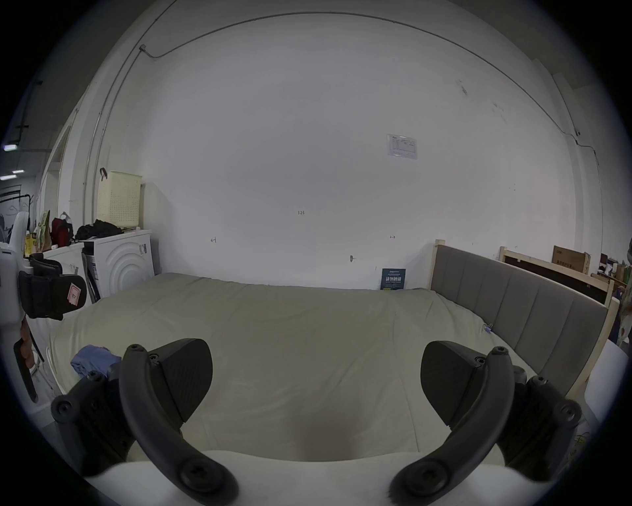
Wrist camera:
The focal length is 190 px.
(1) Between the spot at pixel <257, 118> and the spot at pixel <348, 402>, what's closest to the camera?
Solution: the spot at pixel <348, 402>
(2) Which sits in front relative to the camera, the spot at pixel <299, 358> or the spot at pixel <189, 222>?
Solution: the spot at pixel <299, 358>
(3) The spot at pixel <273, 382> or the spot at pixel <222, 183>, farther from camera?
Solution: the spot at pixel <222, 183>
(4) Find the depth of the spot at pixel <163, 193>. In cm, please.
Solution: approximately 121.4 cm
